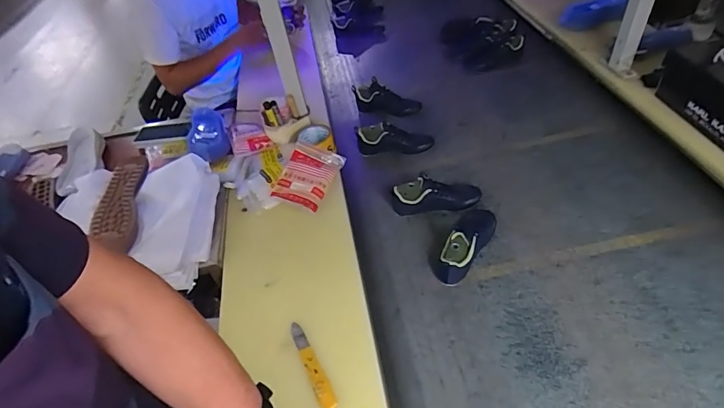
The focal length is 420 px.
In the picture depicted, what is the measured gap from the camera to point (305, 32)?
4.927 ft

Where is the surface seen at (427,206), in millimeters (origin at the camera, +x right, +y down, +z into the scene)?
(144, 7, 919)

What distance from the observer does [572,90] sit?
117.9 cm

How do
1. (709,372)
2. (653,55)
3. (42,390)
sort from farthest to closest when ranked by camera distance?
(653,55) → (709,372) → (42,390)

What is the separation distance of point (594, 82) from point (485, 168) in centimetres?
51.8

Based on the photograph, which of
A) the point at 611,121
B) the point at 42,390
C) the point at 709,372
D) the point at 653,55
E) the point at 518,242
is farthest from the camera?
the point at 653,55

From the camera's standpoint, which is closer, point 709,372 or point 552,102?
point 709,372

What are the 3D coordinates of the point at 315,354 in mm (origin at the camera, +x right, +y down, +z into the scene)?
(-76, 246, 678)

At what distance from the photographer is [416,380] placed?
0.69m

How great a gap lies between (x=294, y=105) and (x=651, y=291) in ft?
2.78

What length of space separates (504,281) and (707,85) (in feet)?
2.39

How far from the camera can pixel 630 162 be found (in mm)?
966

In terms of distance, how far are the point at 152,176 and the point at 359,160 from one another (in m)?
0.50

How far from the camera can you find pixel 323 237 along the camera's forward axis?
33.27 inches

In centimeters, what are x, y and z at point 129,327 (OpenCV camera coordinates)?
(-19.0, 10.1, 34.1)

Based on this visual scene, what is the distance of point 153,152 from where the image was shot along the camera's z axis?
3.702 ft

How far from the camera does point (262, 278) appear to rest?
0.80 metres

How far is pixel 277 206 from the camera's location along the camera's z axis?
3.005ft

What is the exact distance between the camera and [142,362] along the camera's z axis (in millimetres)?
353

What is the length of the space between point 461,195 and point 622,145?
16.91 inches

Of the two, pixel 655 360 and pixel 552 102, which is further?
pixel 552 102

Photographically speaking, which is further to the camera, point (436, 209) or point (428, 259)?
point (436, 209)

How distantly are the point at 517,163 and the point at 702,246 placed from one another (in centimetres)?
39.1
